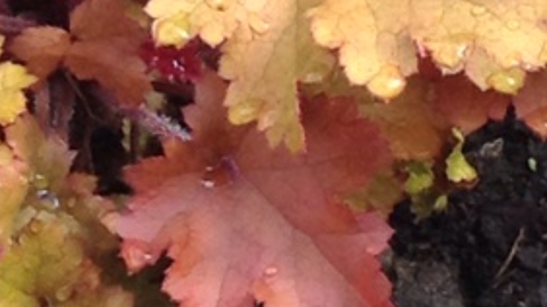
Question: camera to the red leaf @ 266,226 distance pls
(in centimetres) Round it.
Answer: approximately 69 centimetres

